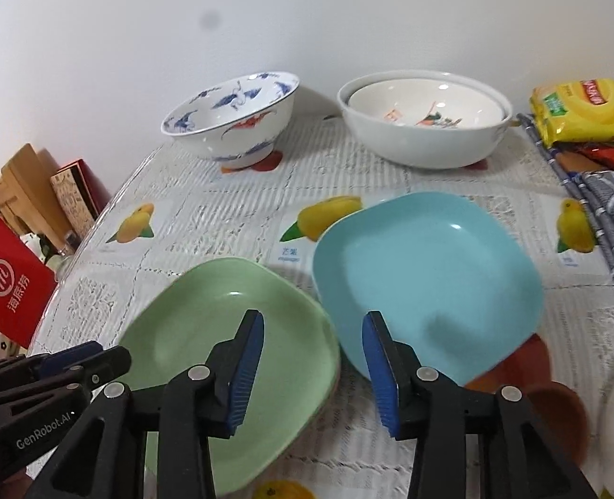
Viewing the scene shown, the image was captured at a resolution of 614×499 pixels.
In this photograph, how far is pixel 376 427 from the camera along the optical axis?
0.467ft

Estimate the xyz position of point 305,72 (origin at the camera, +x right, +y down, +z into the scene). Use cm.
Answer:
(-0.4, -25.7, 36.8)

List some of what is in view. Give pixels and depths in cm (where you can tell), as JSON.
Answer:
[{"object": "green square plate", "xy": [288, 352], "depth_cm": 17.3}, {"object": "blue-and-white crane bowl", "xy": [232, 122], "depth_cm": 26.0}, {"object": "blue square plate", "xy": [425, 277], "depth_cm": 19.3}, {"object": "small brown bowl", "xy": [558, 410]}]

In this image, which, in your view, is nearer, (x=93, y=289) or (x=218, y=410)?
(x=218, y=410)

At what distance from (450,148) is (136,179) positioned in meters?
0.438

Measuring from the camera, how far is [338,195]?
27.8 cm

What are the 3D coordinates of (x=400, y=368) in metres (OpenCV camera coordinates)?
(0.027, 0.035, 0.078)

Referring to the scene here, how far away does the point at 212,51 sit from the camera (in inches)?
13.96

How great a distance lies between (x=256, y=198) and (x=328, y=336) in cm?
18.8

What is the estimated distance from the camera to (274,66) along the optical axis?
36.6 cm

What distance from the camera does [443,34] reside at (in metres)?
0.282

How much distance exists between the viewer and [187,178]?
0.362m

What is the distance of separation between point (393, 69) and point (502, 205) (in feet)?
0.820

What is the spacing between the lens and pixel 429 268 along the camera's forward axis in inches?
7.79

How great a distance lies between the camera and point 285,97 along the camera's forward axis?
0.278m

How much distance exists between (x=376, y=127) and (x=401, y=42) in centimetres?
19.7

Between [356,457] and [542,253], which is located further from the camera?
[542,253]

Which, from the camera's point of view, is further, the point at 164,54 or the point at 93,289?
the point at 164,54
